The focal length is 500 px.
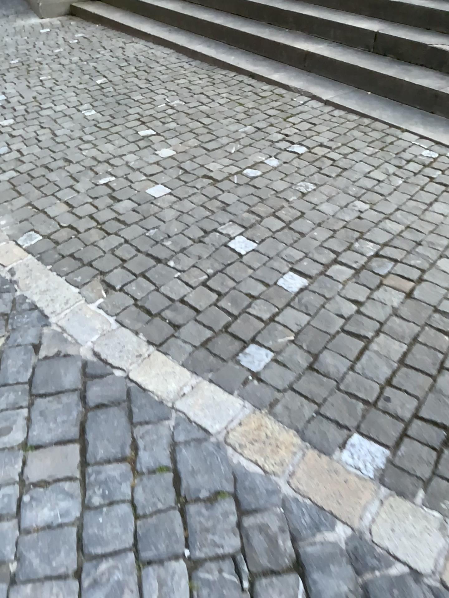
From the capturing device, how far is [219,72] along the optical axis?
416 cm

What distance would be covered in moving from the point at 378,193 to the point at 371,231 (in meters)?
0.35

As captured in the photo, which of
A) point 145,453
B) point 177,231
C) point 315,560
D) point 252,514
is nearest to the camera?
point 315,560

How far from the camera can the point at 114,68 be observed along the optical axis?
444cm

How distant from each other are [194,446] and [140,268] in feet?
2.93

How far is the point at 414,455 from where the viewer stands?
1.41 meters

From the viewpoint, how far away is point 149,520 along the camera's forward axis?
128 cm

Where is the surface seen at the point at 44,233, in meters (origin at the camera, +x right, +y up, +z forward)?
(-0.86, 0.28, 2.39)

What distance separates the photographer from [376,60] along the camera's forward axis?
360 centimetres

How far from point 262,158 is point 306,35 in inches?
74.7

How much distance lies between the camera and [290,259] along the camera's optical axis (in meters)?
2.12

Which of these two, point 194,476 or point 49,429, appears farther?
point 49,429

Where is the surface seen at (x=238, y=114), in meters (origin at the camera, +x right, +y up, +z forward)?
(0.10, 1.22, 3.42)

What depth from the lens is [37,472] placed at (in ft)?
4.57

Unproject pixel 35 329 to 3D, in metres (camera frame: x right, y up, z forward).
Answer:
(-0.70, -0.14, 1.86)

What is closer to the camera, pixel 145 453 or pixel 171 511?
pixel 171 511

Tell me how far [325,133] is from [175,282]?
5.40 feet

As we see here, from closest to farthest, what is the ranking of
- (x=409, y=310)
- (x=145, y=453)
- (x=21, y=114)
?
(x=145, y=453) < (x=409, y=310) < (x=21, y=114)

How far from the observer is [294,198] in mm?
2502

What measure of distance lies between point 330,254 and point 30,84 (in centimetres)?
337

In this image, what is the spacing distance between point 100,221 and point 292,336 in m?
1.17

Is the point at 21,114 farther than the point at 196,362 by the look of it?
Yes

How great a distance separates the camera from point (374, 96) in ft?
11.3
